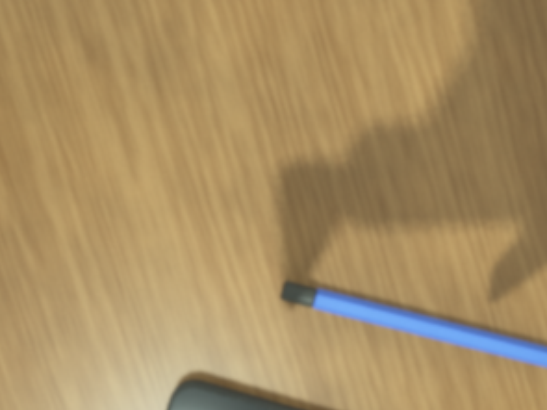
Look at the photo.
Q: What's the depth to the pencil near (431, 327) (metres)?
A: 0.242 m
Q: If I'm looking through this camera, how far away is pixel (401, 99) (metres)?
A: 0.252 m
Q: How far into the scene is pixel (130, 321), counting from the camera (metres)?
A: 0.254 m
